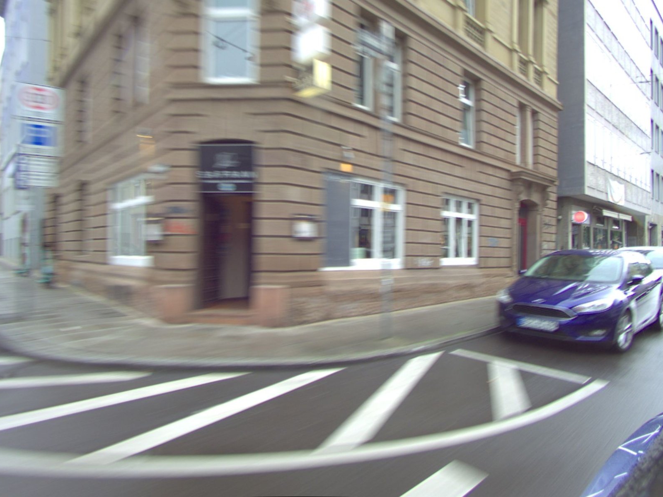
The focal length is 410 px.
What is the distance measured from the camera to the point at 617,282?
6.61m

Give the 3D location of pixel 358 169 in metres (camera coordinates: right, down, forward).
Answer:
(0.53, -1.52, 8.25)

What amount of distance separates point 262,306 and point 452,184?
20.9 feet

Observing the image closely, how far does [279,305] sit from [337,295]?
1.37 metres

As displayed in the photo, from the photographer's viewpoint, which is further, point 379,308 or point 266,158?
point 379,308

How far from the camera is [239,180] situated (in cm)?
712

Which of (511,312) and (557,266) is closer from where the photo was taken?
(511,312)

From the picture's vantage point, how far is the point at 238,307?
7398 mm

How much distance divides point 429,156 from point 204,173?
550 centimetres

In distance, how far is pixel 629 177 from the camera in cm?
2235

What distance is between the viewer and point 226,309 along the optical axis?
7.15m

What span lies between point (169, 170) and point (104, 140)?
12.9ft

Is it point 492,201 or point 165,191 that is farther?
point 492,201

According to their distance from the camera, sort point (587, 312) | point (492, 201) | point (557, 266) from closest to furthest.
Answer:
point (587, 312) < point (557, 266) < point (492, 201)

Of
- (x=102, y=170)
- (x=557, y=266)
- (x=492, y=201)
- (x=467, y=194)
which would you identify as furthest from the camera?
(x=492, y=201)

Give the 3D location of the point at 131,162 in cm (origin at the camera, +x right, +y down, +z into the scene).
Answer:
(-420, -173, 832)

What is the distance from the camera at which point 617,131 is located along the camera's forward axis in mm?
20838

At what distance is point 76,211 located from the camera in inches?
455

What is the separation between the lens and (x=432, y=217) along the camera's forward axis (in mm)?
10149

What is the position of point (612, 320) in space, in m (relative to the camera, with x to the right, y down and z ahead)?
(3.93, 0.97, 6.10)

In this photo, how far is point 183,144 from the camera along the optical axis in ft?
22.9

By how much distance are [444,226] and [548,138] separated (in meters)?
7.39

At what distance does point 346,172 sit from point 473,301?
4801 mm
